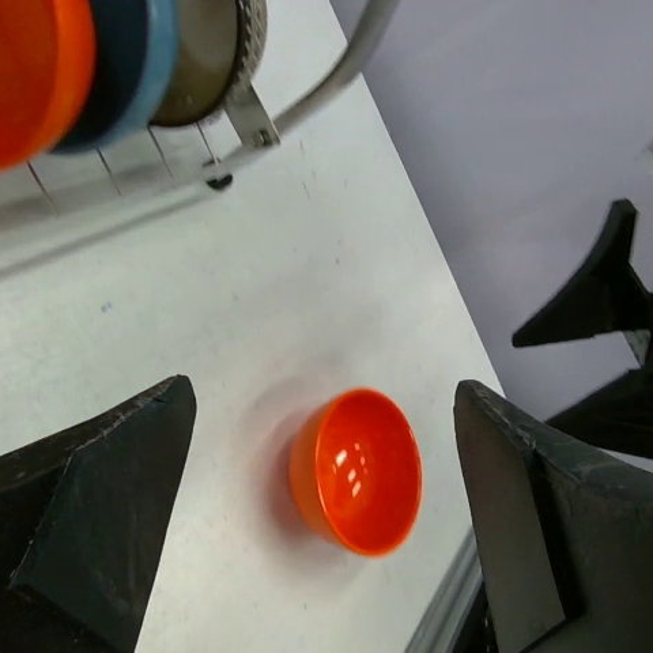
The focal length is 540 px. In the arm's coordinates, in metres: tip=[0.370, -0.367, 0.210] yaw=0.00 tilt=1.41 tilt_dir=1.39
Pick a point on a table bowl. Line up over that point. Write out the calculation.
Table bowl: pixel (354, 470)
Going straight down, the gripper lands at: (46, 471)
Error right in the picture ≈ 0.205 m
Error up in the picture ≈ 0.028 m
Picture right, in the arm's axes = (cos(yaw), sin(yaw)) = (cos(0.00), sin(0.00)) = (1.000, 0.000)
Picture up, in the arm's axes = (-sin(yaw), cos(yaw)) = (0.000, 1.000)
Move = error right · picture right + error up · picture up = 0.205 · (1.000, 0.000) + 0.028 · (0.000, 1.000) = (0.205, 0.028) m
Target = tip + move = (0.370, -0.367) + (0.205, 0.028) = (0.575, -0.339) m
Distance to move = √(0.205² + 0.028²) = 0.207 m
Lined up already (within 0.02 m)? 0.207 ≥ 0.02, so no
